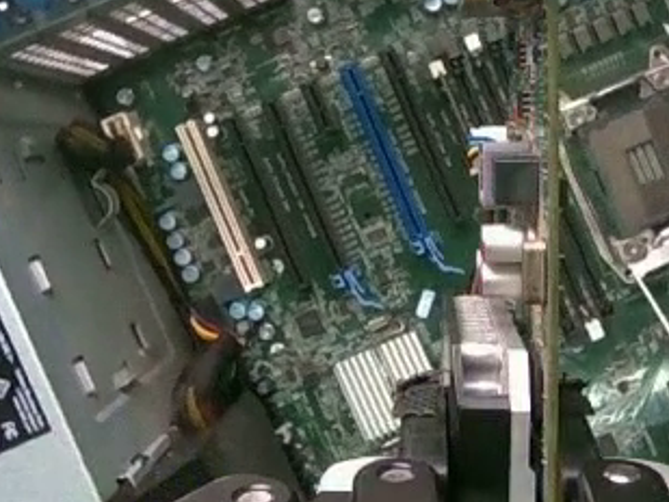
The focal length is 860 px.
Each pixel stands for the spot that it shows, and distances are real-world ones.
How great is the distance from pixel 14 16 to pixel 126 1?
39mm

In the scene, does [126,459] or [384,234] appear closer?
[126,459]

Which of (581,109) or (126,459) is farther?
(581,109)

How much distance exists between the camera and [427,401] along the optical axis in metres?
0.146

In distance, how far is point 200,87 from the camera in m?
0.421

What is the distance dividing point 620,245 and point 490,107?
3.65 inches

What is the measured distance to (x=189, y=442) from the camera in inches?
13.55

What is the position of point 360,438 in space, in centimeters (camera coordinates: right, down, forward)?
(1.4, 9.0, 42.9)

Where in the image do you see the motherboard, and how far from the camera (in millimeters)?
[312,297], 425 millimeters

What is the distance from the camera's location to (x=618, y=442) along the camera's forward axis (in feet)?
1.370

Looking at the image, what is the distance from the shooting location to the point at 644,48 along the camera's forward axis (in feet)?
1.301

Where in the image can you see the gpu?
(535, 191)

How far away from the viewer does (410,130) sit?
409 mm

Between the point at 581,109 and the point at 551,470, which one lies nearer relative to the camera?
the point at 551,470

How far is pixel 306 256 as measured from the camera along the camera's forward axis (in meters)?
0.424

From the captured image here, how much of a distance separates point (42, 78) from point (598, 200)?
26.2cm

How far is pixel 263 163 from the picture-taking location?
16.56 inches

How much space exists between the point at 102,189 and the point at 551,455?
0.297 meters

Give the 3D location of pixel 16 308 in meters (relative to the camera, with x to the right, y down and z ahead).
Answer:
(-0.100, 0.017, 0.289)
